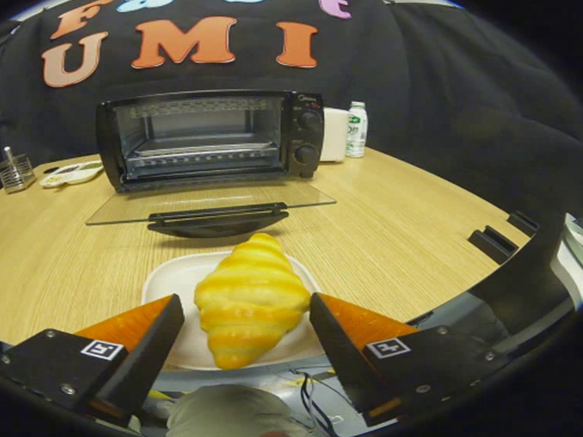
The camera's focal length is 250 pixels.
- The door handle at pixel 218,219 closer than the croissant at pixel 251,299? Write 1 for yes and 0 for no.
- 0
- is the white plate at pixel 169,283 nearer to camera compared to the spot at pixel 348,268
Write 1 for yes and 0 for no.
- 1
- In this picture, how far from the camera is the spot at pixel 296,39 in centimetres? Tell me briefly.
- 70.2 centimeters or so.
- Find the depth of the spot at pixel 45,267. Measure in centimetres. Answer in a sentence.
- It's about 17.4 centimeters away.
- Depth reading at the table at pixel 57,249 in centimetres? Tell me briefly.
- Roughly 20.6 centimeters.
